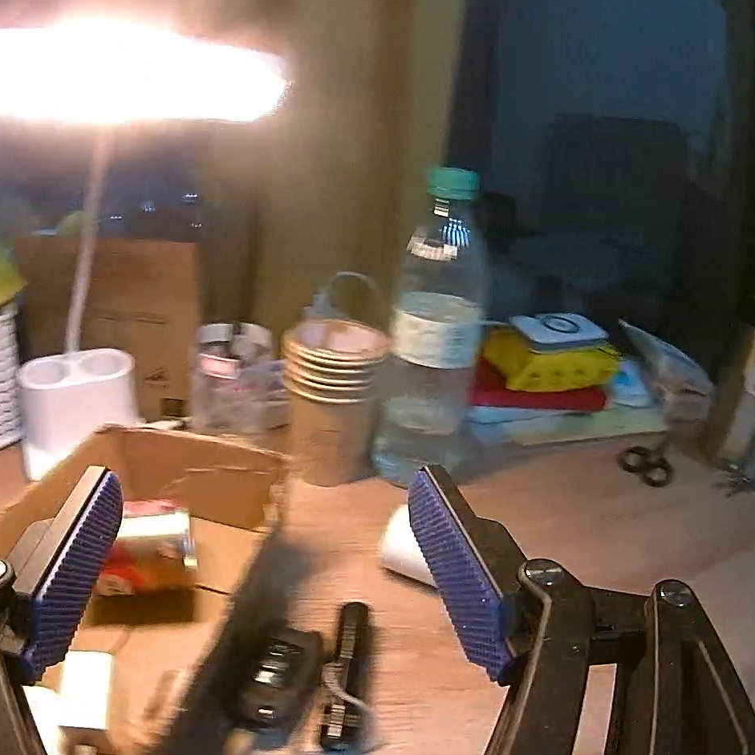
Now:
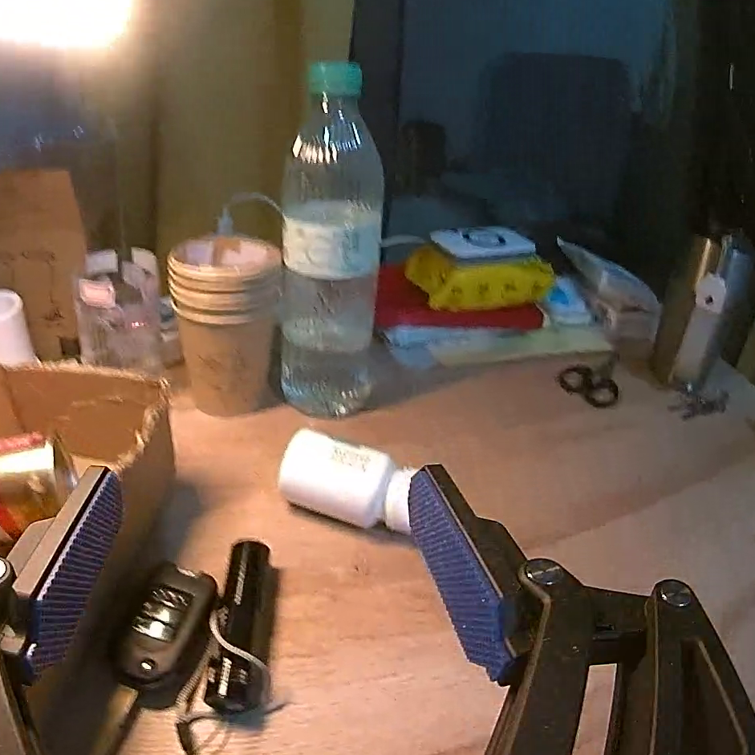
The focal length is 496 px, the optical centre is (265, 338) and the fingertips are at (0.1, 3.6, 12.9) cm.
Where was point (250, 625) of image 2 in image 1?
[354, 676]
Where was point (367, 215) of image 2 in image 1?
[470, 310]
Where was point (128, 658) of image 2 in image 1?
[249, 704]
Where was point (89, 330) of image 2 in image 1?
[201, 397]
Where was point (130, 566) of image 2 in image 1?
[247, 623]
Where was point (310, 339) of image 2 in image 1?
[408, 420]
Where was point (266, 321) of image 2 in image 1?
[369, 401]
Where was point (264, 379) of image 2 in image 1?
[361, 453]
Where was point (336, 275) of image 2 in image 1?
[442, 365]
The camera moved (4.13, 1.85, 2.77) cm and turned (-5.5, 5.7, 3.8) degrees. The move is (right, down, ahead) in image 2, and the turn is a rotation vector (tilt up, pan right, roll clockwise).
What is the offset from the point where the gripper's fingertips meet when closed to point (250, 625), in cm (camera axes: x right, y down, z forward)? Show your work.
Match in image 1: (354, 676)
Lens distortion: too large to triangulate
Depth by eye ≈ 18.8 cm
Right of the camera ≈ -0.6 cm
Down from the camera ≈ 12.4 cm
From the fingertips = (right, down, depth) − fingertips = (-0.6, 12.4, 18.8) − (0.1, 3.6, 12.9) = (-0.7, 8.8, 5.9) cm
Between the fingers? no
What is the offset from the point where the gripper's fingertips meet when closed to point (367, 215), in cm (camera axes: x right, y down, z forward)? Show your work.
Match in image 1: (470, 310)
Lens distortion: too large to triangulate
Depth by eye ≈ 28.2 cm
Right of the camera ≈ 6.0 cm
Down from the camera ≈ -7.3 cm
From the fingertips = (right, down, depth) − fingertips = (6.0, -7.3, 28.2) − (0.1, 3.6, 12.9) = (5.9, -10.9, 15.3) cm
Between the fingers? no
